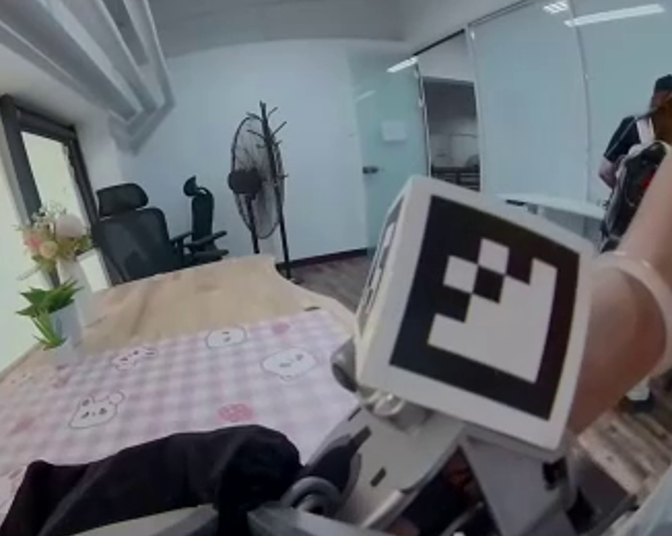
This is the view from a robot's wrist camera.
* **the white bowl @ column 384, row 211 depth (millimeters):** not visible
* **pixel of the pink checked cloth:** column 190, row 372
